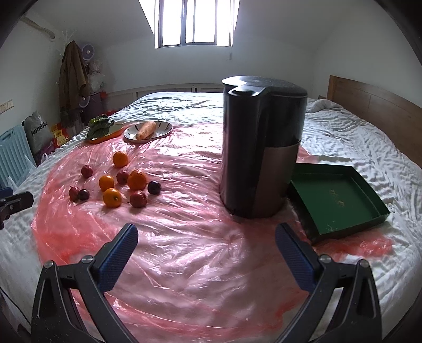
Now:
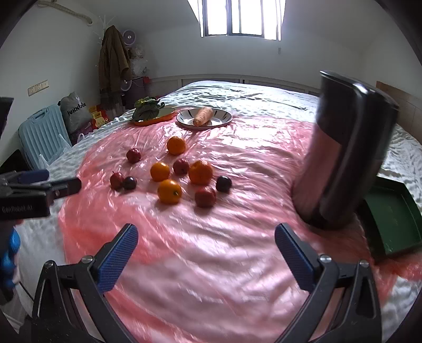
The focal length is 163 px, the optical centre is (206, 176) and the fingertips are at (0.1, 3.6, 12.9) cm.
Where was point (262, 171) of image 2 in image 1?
[190, 173]
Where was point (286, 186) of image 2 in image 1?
[214, 184]
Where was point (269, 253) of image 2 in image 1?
[186, 239]
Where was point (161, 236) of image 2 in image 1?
[104, 231]
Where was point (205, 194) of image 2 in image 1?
[136, 197]
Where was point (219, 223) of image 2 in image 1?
[147, 218]
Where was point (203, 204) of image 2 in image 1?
[136, 205]
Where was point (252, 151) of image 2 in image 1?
[183, 157]
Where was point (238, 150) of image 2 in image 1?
[170, 157]
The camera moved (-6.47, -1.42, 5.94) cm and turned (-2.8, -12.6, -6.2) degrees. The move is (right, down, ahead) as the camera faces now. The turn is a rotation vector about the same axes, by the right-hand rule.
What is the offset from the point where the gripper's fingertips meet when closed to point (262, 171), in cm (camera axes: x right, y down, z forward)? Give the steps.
Same point in image 1: (190, 173)
Lens distortion: too large to triangulate
Depth ≈ 30.9 cm
Right of the camera ≈ 11.1 cm
Down from the camera ≈ -1.1 cm
Offset = (right, down, depth) − fingertips = (11.1, -1.1, 30.9) − (0.1, 3.6, 12.9) = (11.0, -4.7, 18.0) cm
If I closed now, would that point be between the fingertips? no
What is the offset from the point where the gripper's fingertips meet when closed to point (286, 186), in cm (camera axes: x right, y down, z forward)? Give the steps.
Same point in image 1: (214, 184)
Lens distortion: too large to triangulate
Depth ≈ 29.3 cm
Right of the camera ≈ 15.8 cm
Down from the camera ≈ 2.0 cm
Offset = (right, down, depth) − fingertips = (15.8, 2.0, 29.3) − (0.1, 3.6, 12.9) = (15.7, -1.6, 16.4) cm
If I closed now, would that point be between the fingertips? no
